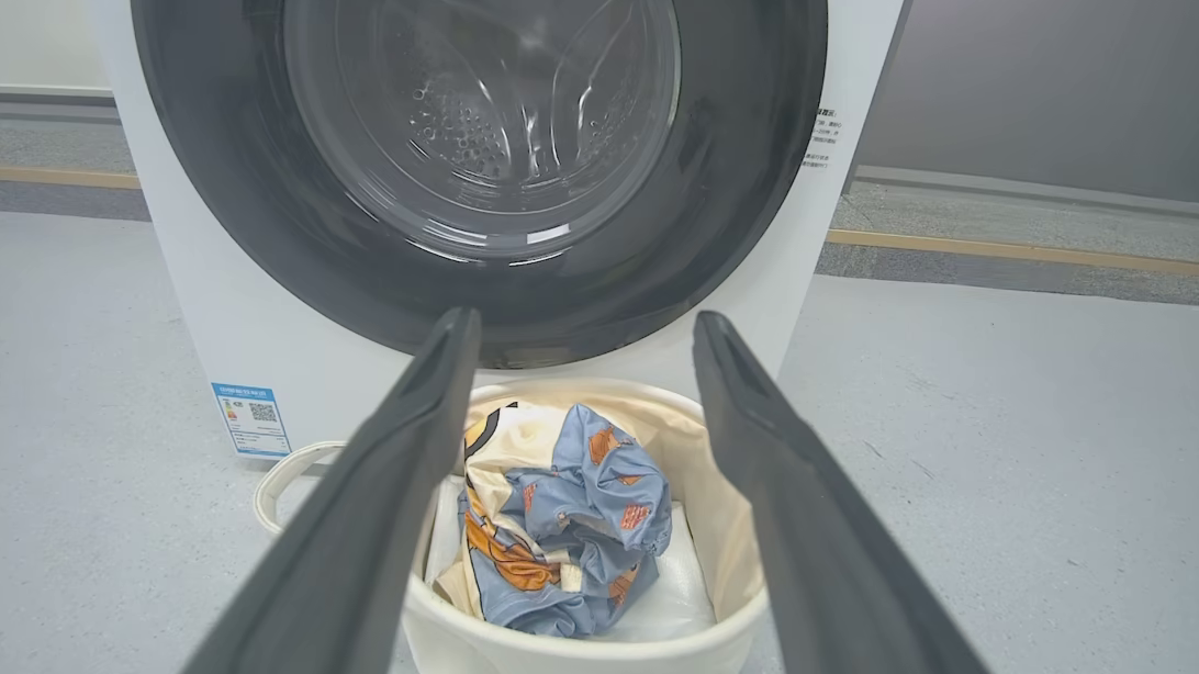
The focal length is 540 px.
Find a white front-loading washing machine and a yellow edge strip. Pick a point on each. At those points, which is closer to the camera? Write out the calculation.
White front-loading washing machine: at (496, 96), depth ≈ 45.3 cm
Yellow edge strip: at (1008, 249), depth ≈ 122.9 cm
Comparison: 45.3 < 122.9
Closer: white front-loading washing machine
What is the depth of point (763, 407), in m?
0.08
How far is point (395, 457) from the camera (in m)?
0.07
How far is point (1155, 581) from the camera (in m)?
0.62
